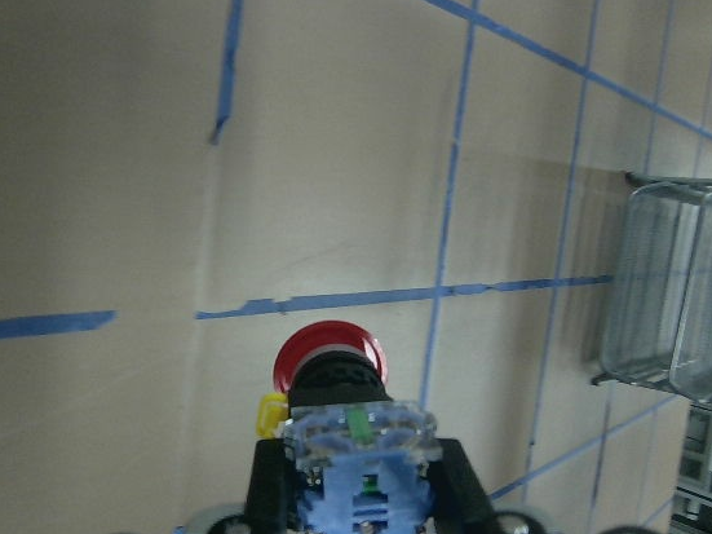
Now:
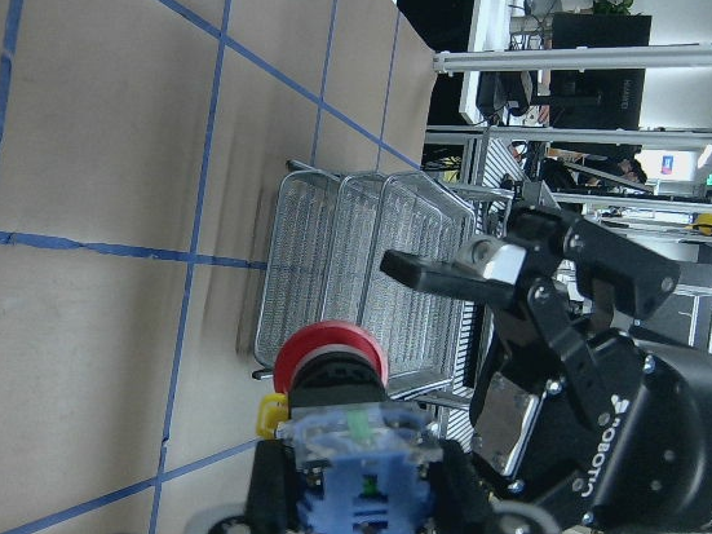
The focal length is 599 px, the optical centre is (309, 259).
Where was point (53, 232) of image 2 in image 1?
[473, 280]
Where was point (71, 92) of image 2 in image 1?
[487, 160]
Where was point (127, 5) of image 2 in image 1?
[523, 71]
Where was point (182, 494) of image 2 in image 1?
[541, 491]
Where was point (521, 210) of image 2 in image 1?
moved
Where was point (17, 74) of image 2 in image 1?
[458, 157]
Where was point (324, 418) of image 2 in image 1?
moved
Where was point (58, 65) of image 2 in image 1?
[481, 140]
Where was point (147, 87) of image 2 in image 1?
[533, 138]
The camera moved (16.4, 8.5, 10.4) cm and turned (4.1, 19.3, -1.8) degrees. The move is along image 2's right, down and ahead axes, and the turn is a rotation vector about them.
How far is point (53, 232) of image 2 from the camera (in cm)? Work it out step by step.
In image 1: (473, 280)
Lens distortion: small
Corrected for the turn = (473, 280) rotated by (-4.1, -19.3, 1.8) degrees = (266, 324)
Disparity in x = 266 - 53 = 213 px
Pixels from centre = 266 - 309 = -43 px
Depth = (focal length * move right - pixels from centre * move ahead) / disparity = (599 * 16.4 - (-43) * 10.4) / 213 = (9823.6 - (-447.2)) / 213 = 10270.8 / 213 = 48.2 cm
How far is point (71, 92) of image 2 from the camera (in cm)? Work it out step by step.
In image 1: (487, 160)
Lens distortion: small
Corrected for the turn = (487, 160) rotated by (-4.1, -19.3, 1.8) degrees = (282, 209)
Disparity in x = 282 - 71 = 211 px
Pixels from centre = 282 - 309 = -27 px
Depth = (focal length * move right - pixels from centre * move ahead) / disparity = (599 * 16.4 - (-27) * 10.4) / 211 = (9823.6 - (-280.8)) / 211 = 10104.4 / 211 = 47.9 cm
